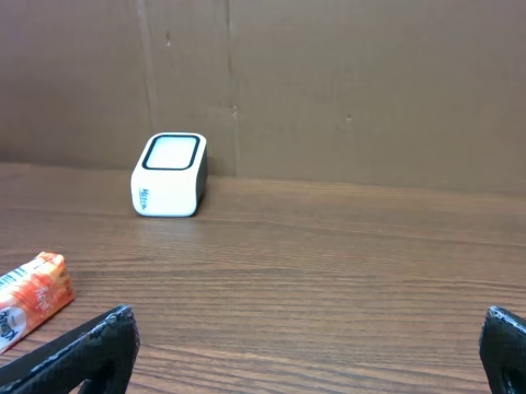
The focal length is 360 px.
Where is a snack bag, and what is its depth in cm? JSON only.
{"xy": [7, 306], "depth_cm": 28.7}
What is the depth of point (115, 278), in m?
0.384
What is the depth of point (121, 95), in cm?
61.0
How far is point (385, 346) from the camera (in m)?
0.315
